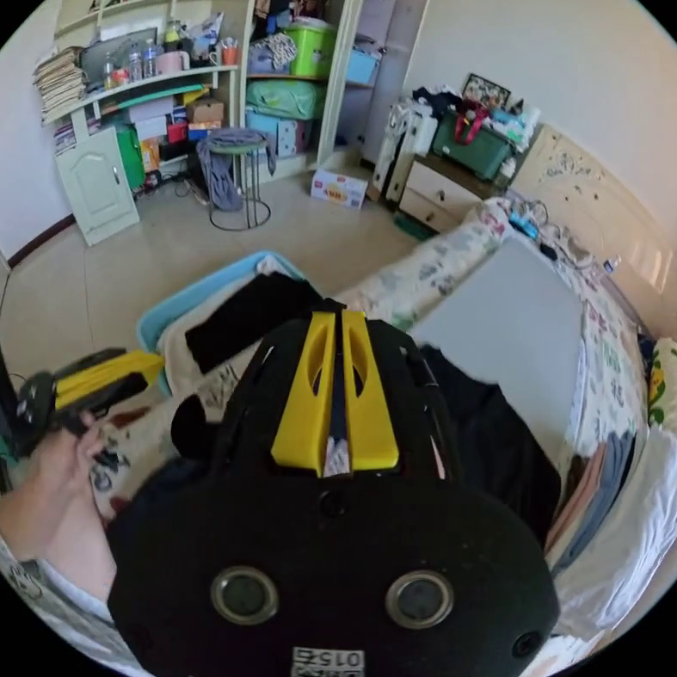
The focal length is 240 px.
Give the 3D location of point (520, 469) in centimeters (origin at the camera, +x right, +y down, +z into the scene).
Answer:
(44.5, 33.0, 45.4)

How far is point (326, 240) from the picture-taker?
5.812 ft

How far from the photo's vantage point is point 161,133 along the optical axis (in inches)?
51.91

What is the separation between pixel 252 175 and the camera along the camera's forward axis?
175.2 centimetres

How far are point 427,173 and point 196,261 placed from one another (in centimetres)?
186.0

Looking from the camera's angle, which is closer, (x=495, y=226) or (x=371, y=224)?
(x=495, y=226)

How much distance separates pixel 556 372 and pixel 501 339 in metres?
0.282

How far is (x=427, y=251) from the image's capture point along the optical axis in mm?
900

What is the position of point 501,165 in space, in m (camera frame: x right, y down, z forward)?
(1.352, -1.391, 1.415)

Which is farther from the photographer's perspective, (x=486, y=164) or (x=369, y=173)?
(x=369, y=173)

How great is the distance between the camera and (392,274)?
2.566 ft

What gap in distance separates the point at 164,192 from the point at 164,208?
0.372 metres

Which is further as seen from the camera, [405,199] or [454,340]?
[405,199]

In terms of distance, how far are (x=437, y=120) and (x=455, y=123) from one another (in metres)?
0.162

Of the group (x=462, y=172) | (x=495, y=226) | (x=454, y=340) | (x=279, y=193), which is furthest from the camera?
(x=279, y=193)

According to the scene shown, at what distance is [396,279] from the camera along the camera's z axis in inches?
30.22

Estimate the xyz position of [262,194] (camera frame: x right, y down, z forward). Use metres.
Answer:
(-0.721, -1.338, 1.991)

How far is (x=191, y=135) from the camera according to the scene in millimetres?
1369

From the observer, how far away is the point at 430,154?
1650mm

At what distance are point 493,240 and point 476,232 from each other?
0.359ft

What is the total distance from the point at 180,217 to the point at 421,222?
2093mm

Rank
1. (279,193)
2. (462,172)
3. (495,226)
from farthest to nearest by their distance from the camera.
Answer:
1. (279,193)
2. (462,172)
3. (495,226)

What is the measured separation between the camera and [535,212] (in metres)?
1.252
